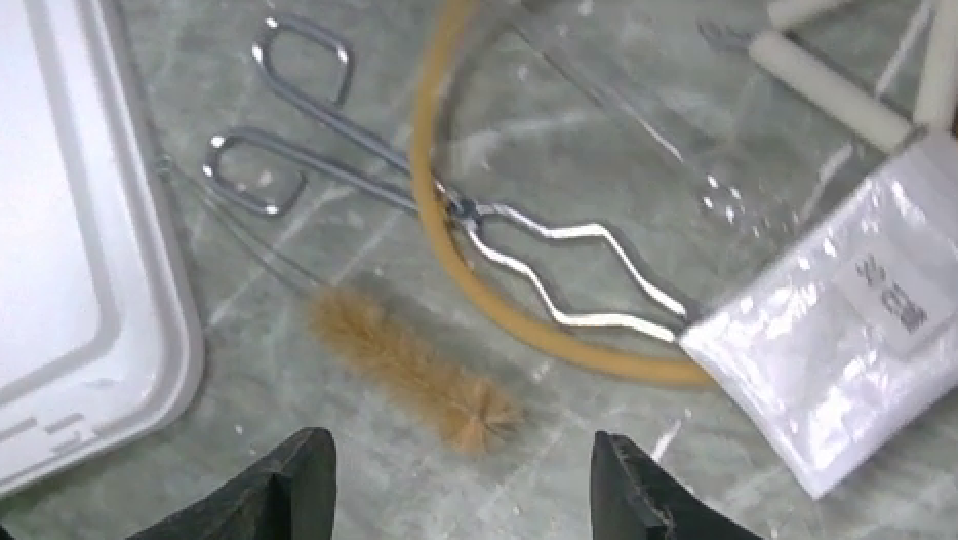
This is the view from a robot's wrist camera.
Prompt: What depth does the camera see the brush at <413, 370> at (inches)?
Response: About 12.2 in from the camera.

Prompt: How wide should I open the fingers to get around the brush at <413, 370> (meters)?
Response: 0.024 m, roughly.

